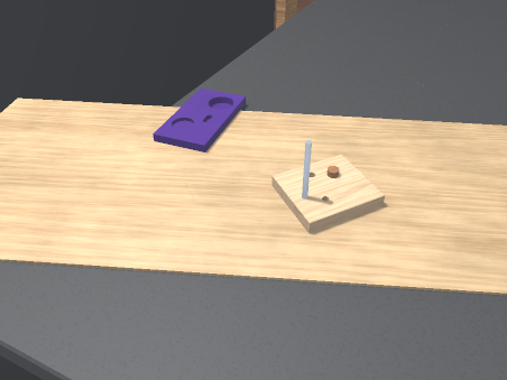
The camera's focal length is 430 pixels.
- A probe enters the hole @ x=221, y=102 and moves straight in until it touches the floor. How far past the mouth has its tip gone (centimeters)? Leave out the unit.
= 0.9
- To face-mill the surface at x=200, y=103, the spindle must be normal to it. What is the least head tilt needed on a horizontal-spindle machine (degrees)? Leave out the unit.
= 90
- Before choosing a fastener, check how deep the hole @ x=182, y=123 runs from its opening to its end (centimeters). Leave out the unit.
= 0.4
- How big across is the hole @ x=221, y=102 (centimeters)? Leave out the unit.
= 3.1
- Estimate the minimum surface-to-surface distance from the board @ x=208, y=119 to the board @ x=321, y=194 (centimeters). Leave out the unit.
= 9.0
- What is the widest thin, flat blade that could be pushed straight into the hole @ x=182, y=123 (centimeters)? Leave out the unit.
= 2.6
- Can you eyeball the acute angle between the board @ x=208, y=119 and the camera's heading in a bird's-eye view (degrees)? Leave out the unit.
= 22
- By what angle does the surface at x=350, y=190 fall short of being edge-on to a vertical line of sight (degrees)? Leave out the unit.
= 90
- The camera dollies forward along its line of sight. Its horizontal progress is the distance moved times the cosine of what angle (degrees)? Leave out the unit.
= 41
